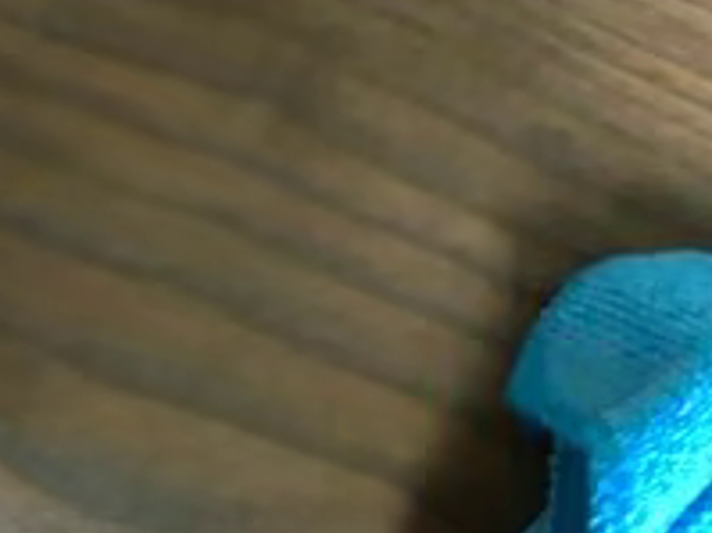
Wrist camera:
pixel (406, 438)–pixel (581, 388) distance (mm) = 34
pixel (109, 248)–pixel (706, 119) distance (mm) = 116
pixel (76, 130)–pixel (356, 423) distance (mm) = 66
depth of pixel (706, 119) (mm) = 221
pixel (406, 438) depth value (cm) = 19.9
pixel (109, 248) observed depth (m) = 0.178
